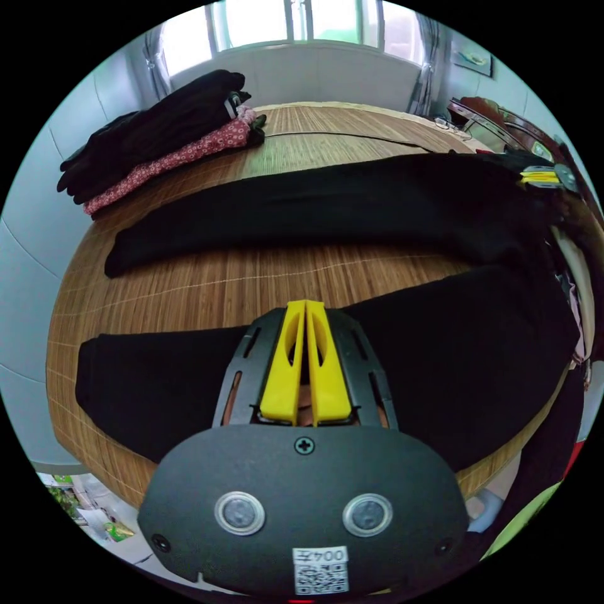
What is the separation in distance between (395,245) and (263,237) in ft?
0.49

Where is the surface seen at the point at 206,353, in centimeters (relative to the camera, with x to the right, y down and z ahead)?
(-9.2, 4.3, 14.7)

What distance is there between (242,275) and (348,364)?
144 millimetres

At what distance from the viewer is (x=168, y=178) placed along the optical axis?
292mm

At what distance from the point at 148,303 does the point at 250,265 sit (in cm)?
14.3

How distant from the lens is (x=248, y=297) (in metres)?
0.17

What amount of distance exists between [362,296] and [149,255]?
11.12 inches

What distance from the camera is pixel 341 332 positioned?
3.72 inches

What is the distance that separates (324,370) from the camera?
0.254 ft

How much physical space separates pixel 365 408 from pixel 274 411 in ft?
0.12

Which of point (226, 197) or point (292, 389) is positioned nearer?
point (292, 389)

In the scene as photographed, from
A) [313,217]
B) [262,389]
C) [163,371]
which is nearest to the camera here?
[262,389]

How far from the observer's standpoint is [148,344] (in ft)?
0.49

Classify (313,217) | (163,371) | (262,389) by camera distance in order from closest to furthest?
(262,389)
(163,371)
(313,217)

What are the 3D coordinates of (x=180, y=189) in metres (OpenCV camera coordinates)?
(-0.250, -0.238, 0.259)

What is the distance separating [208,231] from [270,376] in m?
0.20

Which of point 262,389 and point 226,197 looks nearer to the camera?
point 262,389

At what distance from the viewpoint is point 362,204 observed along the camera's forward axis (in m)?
0.19

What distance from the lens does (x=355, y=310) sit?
0.16 m

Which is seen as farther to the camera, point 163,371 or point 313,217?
point 313,217

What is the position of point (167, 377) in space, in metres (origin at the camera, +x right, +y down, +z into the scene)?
(-0.135, 0.069, 0.135)

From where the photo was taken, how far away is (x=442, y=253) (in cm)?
17.9

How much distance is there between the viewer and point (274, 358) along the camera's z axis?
81 millimetres
